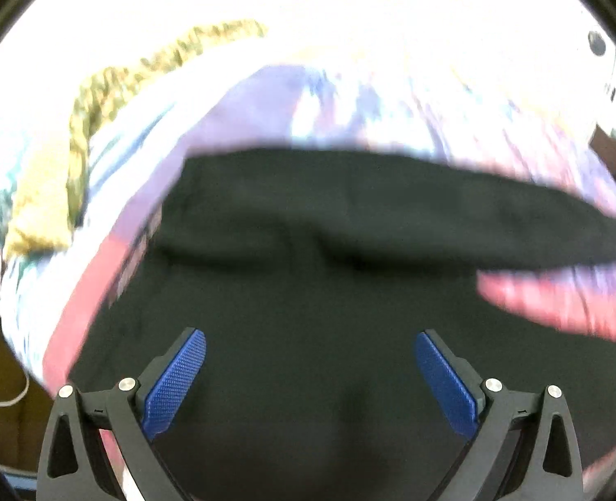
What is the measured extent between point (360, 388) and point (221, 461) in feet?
0.37

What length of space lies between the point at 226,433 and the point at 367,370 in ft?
0.36

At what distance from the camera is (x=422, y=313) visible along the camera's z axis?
0.18 metres

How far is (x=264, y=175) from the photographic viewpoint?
28.8cm

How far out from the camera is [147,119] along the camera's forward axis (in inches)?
15.89

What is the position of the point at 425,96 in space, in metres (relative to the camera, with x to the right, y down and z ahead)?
(0.264, -0.352, 0.451)

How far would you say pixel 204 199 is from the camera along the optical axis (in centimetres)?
26.4

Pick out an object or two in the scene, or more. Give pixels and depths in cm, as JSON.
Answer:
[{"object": "black pants", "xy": [312, 315], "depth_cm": 18.7}]

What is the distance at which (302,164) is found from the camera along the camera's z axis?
299 mm

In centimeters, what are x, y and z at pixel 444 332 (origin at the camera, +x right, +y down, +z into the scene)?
(10.7, 6.3, 17.0)

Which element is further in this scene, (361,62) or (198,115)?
(361,62)

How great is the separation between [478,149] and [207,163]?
0.43m

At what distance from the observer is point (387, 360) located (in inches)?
6.39

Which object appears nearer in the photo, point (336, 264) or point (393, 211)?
point (336, 264)

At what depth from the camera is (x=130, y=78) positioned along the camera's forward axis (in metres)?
0.42

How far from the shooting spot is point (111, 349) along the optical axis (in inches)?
6.64

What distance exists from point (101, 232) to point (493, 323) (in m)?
0.48

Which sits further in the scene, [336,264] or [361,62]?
[361,62]
